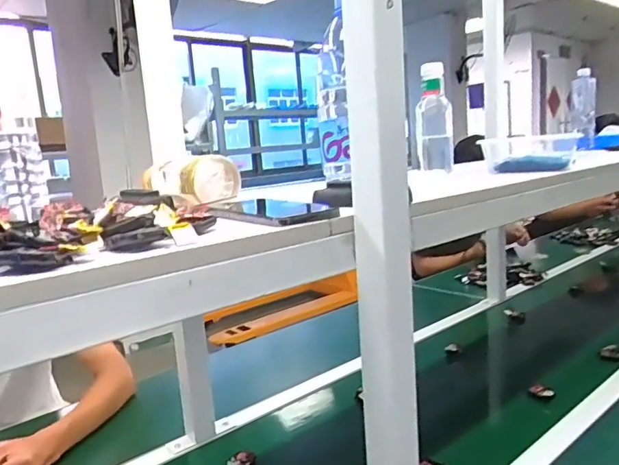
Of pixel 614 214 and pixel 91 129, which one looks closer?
pixel 614 214

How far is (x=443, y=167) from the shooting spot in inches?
36.46

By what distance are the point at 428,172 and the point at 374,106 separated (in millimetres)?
516

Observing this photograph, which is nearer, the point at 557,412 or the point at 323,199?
the point at 323,199

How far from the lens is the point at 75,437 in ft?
2.820

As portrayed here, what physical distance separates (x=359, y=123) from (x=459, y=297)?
43.71 inches

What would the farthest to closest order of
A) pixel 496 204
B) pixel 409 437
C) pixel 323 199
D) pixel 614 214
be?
1. pixel 614 214
2. pixel 496 204
3. pixel 323 199
4. pixel 409 437

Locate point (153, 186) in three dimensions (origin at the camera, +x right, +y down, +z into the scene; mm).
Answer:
(-206, -61, 688)

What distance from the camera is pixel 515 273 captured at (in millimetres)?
1510

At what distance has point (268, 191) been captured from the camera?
2.224 feet

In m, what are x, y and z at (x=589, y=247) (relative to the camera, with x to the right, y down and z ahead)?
(0.950, 0.052, 1.761)

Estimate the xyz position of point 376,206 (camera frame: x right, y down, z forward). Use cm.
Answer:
(6.3, -2.4, 48.9)

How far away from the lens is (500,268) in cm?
137.8

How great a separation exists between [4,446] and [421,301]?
1.151 meters

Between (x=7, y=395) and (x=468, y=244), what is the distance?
1345 mm

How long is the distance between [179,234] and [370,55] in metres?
0.228

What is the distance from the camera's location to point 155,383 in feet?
3.603

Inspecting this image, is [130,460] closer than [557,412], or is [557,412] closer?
[130,460]

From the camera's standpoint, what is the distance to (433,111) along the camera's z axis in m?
0.920

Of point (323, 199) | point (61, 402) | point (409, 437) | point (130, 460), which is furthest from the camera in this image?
point (61, 402)

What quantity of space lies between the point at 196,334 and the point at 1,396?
45.4cm

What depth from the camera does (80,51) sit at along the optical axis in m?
2.541

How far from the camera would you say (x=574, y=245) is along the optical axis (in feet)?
6.002
